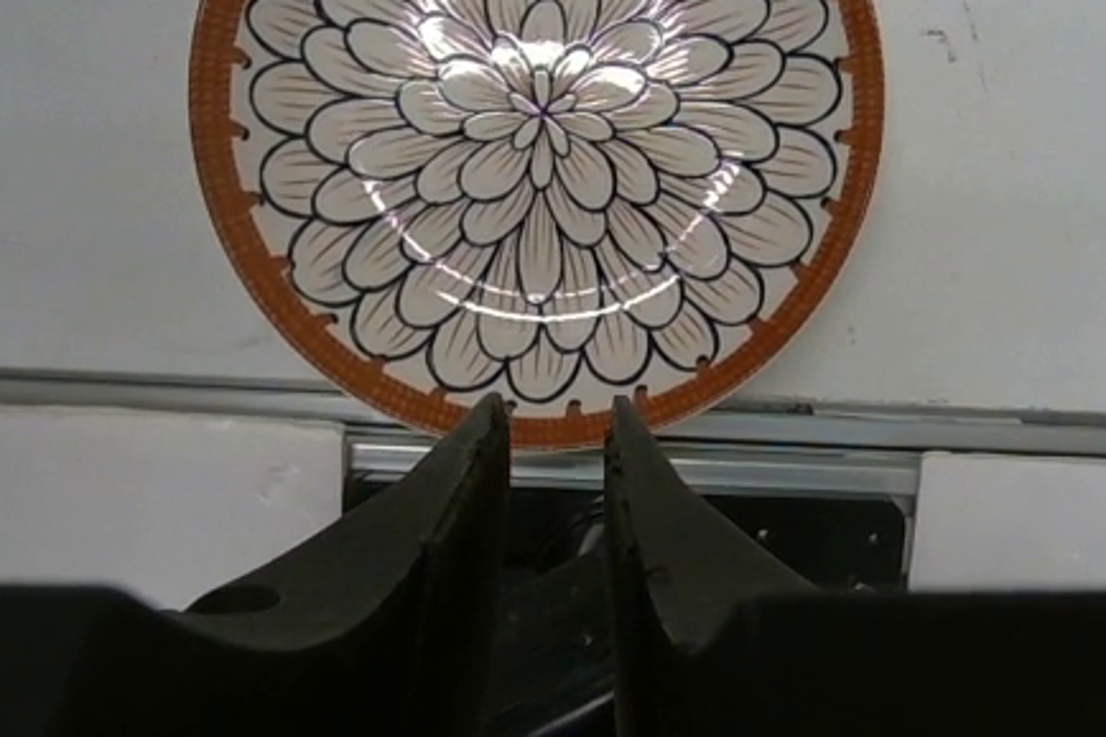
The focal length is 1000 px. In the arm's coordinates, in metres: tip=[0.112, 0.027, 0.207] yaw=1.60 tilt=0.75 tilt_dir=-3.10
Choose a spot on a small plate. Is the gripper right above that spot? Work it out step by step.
Small plate: at (536, 103)
Where the gripper would land: (583, 284)
Error right in the picture ≈ -0.015 m
Error up in the picture ≈ 0.057 m
Picture right, in the arm's axes = (cos(yaw), sin(yaw)) = (cos(1.60), sin(1.60)) = (-0.029, 1.000)
Picture up, in the arm's axes = (-sin(yaw), cos(yaw)) = (-1.000, -0.029)
Move = error right × picture right + error up × picture up = -0.015 × (-0.029, 1.000) + 0.057 × (-1.000, -0.029) = (-0.057, -0.017) m
New position = tip + move = (0.112, 0.027) + (-0.057, -0.017) = (0.055, 0.010) m
Distance to move = √((-0.057)² + (-0.017)²) = 0.059 m
Lined up (within 0.02 m)? 0.059 ≥ 0.02, so no
